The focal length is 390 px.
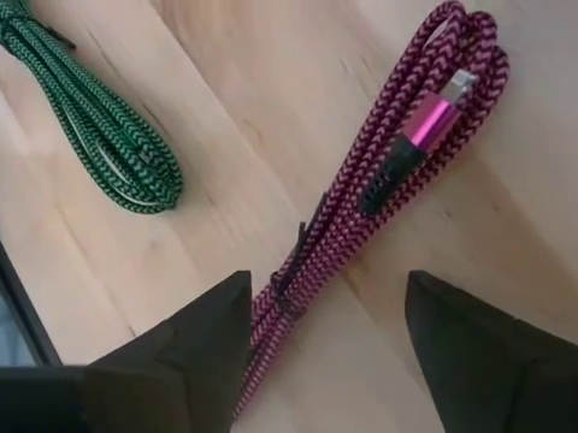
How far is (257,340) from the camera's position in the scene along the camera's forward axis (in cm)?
12.3

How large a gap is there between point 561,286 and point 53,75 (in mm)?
182

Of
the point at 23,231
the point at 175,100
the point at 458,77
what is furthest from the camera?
the point at 23,231

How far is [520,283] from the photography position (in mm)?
95

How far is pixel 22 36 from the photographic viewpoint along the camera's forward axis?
15.8cm

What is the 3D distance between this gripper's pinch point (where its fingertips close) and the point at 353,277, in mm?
9

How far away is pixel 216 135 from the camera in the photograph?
132 mm

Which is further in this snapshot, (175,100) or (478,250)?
(175,100)

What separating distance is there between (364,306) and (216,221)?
57 millimetres

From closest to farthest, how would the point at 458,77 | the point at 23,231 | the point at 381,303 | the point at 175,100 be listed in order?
1. the point at 458,77
2. the point at 381,303
3. the point at 175,100
4. the point at 23,231

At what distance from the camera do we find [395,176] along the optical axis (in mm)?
94

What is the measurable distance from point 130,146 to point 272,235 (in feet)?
0.194

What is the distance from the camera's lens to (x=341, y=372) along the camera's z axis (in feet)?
0.391

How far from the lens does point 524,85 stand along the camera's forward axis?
0.299 ft

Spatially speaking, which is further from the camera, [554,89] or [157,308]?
[157,308]

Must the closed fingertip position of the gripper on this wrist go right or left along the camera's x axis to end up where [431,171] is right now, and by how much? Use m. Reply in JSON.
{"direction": "right", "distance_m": 0.022}

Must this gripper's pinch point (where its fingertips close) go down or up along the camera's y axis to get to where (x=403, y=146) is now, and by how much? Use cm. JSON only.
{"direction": "up", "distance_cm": 3.6}

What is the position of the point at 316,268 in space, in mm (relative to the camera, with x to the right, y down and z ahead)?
(8, 15, 110)

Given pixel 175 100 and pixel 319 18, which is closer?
pixel 319 18

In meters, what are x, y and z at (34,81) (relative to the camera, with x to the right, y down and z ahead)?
(-0.112, -0.060, 0.174)

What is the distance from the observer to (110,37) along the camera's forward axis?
15.0 centimetres

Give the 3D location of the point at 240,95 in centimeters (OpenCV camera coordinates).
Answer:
(-1.6, -3.9, 12.7)

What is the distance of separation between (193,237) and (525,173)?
0.105m

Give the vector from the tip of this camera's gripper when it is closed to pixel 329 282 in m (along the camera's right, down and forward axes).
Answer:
(0.000, 0.000, 0.009)

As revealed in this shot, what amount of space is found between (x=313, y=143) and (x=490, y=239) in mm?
55

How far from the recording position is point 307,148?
0.386 feet

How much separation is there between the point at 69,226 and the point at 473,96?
0.165m
